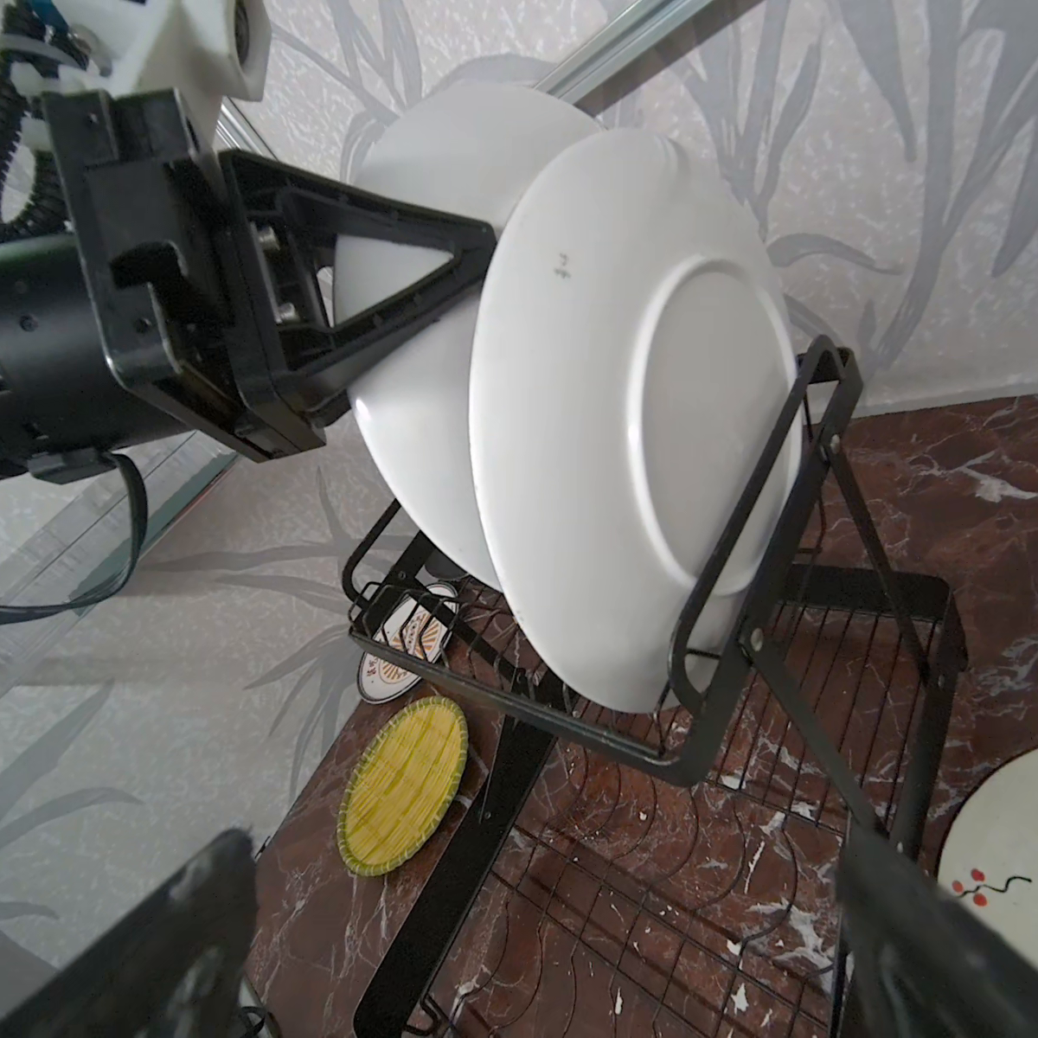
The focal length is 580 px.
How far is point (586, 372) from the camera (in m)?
0.171
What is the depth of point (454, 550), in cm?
18.8
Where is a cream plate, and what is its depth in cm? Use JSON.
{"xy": [471, 142], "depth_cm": 20.0}
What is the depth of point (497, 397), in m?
0.162
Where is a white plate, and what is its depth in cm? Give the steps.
Location: (633, 343)
Edges: (516, 617), (706, 170)
Size in the image = sqrt((706 - 516)**2 + (617 - 170)**2) = 486 px
Real size ~ 16.3 cm
Depth = focal length * real size / size in the image = 580 * 16.3 / 486 = 19.5 cm
